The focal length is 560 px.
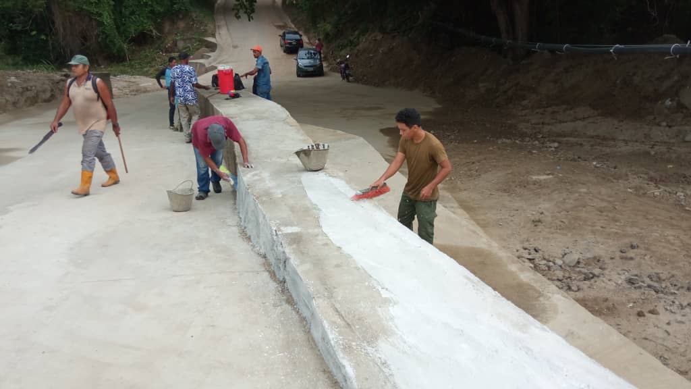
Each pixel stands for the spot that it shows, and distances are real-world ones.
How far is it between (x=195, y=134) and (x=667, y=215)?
7074mm

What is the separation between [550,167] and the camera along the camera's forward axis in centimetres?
1123

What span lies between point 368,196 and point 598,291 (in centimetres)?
316

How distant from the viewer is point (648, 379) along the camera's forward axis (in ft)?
15.3

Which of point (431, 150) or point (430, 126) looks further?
point (430, 126)

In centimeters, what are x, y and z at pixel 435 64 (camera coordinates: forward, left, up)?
(2381, -382, 551)

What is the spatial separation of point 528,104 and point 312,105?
7312 millimetres

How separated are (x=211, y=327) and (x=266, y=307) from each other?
449 mm

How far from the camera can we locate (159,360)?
354cm

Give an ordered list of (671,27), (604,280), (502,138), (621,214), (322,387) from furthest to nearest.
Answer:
(671,27)
(502,138)
(621,214)
(604,280)
(322,387)

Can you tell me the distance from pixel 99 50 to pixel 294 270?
37.4 meters

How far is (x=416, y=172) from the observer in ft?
17.5

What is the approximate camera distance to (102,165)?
7648mm

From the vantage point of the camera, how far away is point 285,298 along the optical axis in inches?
169

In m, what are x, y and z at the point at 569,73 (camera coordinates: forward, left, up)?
(16.81, -6.70, 3.63)

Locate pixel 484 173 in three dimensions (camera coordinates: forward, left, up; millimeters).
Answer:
(11344, -2801, 429)

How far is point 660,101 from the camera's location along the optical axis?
1394cm

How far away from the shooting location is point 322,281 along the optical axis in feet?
12.4

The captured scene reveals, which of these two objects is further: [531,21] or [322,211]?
[531,21]

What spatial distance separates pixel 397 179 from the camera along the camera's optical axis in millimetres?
8914

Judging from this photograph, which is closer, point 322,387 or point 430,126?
point 322,387

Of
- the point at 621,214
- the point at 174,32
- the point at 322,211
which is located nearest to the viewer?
the point at 322,211

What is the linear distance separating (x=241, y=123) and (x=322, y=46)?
28.0 metres
